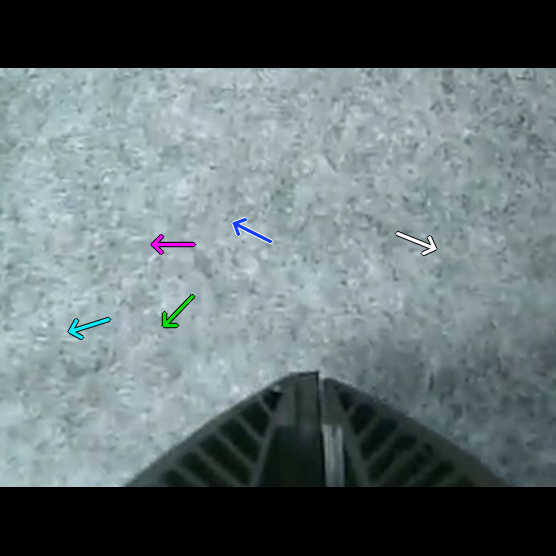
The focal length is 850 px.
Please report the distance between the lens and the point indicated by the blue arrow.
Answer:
Roughly 18.1 cm.
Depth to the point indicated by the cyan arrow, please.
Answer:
Roughly 17.6 cm.
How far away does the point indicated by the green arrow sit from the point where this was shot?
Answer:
Roughly 17.5 cm.
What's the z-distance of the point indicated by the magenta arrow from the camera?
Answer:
Roughly 18.1 cm.
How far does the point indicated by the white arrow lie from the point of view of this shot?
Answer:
Roughly 17.5 cm.
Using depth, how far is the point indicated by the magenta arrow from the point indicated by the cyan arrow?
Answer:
Roughly 2.4 cm.
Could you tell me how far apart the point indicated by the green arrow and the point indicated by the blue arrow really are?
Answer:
Roughly 2.6 cm.
